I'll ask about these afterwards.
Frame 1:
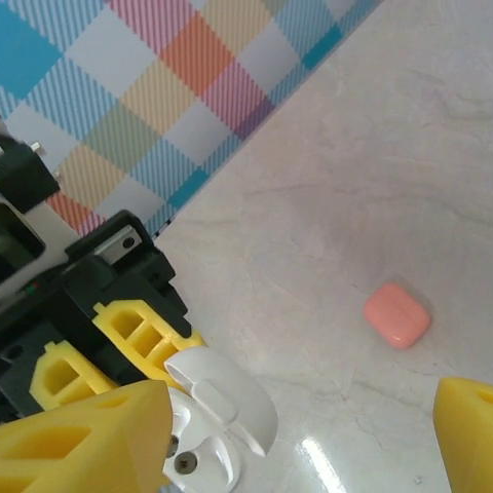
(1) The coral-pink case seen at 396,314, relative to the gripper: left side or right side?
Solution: right
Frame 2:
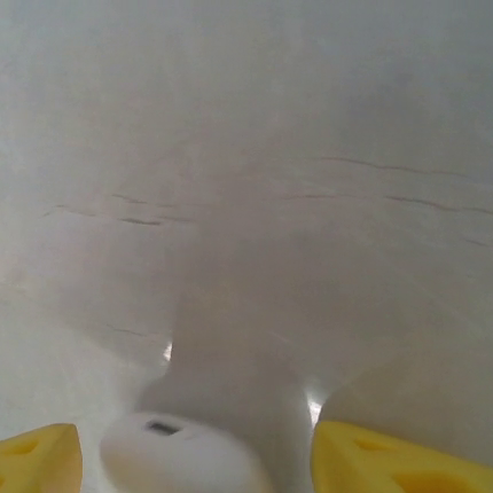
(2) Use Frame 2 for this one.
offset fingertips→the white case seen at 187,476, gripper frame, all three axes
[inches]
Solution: 0.1 left / 0.1 down / 0.2 back
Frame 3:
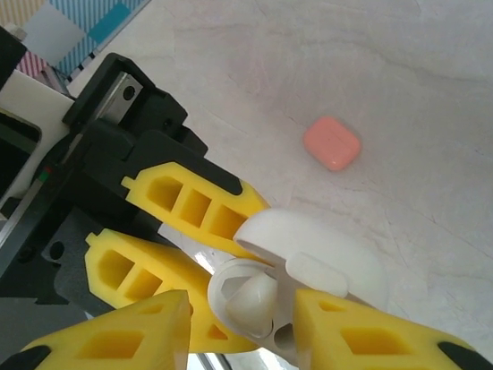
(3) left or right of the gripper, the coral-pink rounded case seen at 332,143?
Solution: right
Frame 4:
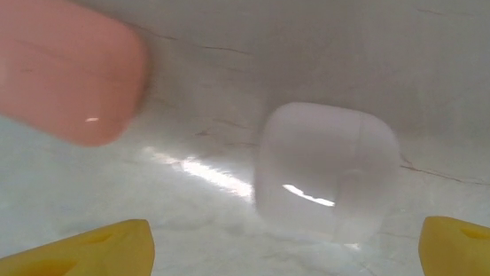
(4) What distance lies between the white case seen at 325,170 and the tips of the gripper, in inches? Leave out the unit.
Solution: 1.6
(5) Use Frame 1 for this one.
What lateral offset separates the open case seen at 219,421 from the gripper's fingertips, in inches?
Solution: 1.0 left
